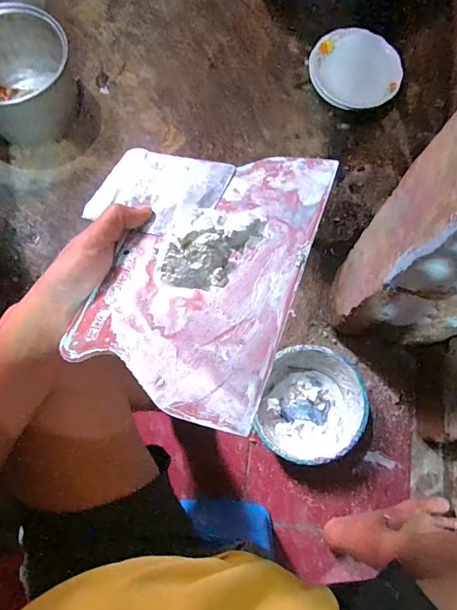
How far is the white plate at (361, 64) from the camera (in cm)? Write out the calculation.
Edges: (308, 69), (403, 69)
Physical size ~ 21.7 cm
Size in the image = 403 - 308 = 95 px
Focal length ~ 420 px
Depth = focal length * physical size / size in the image = 420 * 21.7 / 95 = 95.9 cm
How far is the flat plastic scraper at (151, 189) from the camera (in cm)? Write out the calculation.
Edges: (82, 217), (234, 167)
Physical size ~ 12.7 cm
Size in the image = sqrt((234 - 82)**2 + (217 - 167)**2) = 160 px
Depth = focal length * physical size / size in the image = 420 * 12.7 / 160 = 33.3 cm
